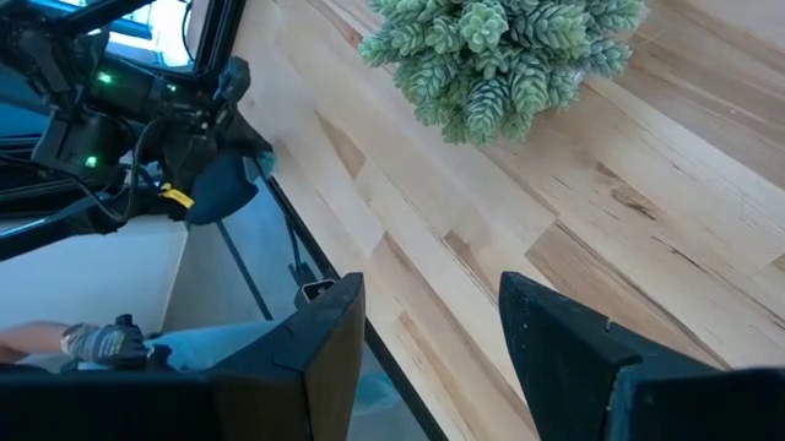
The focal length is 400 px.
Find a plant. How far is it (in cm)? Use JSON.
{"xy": [492, 56], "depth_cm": 19.2}
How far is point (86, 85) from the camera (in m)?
0.393
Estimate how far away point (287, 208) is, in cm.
53.2
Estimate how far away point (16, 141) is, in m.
2.170
